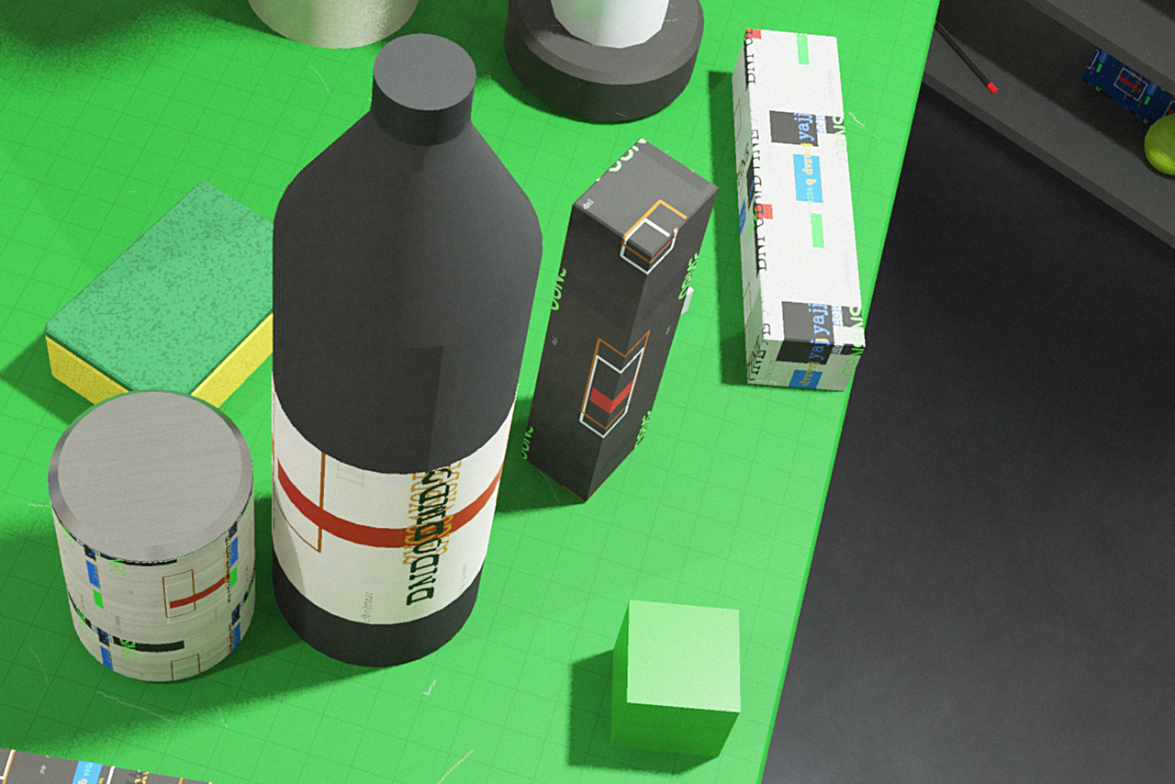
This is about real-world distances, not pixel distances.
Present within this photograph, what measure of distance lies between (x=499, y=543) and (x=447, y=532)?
0.398 feet

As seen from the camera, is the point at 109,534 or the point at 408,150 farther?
the point at 109,534

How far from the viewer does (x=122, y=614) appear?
0.730 metres

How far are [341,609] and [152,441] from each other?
10.2 centimetres

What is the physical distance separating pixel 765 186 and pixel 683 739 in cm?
27.9

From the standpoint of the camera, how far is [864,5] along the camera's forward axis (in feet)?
3.452

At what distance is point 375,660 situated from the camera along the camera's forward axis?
793 millimetres

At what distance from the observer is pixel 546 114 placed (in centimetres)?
97.8

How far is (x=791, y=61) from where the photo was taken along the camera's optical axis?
0.969m

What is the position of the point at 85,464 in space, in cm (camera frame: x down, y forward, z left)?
(2.6, 70.7, 18.3)

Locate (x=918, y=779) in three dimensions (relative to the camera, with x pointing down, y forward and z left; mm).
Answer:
(346, 1726, -295)

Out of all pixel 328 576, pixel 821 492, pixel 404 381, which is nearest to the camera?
pixel 404 381

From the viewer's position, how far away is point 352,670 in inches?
31.34

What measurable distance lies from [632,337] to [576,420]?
2.88 inches

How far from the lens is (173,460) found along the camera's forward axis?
71.3 centimetres

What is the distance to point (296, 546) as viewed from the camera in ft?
2.432

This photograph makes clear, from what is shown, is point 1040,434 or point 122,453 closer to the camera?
point 122,453
